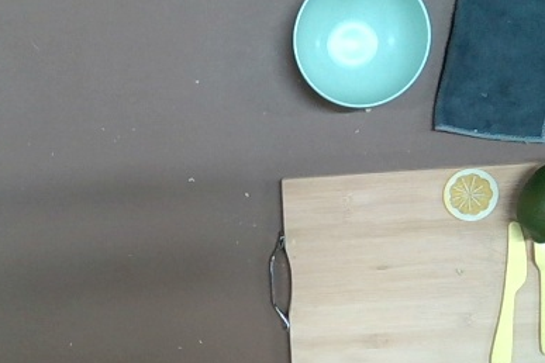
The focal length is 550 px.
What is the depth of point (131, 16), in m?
0.588
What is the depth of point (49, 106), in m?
0.608
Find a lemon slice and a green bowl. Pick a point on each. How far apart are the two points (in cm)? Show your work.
Lemon slice: pixel (472, 190), depth: about 59.2 cm
Green bowl: pixel (362, 23), depth: about 57.0 cm
Offset in the image plane: about 21.6 cm
Depth offset = 59.2 - 57.0 = 2.2 cm
Total distance = sqrt(offset in the image plane^2 + depth offset^2) = sqrt(21.6^2 + 2.2^2) = 21.7 cm
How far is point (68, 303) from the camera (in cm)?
64.4
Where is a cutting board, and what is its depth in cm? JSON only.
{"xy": [396, 279], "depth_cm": 61.4}
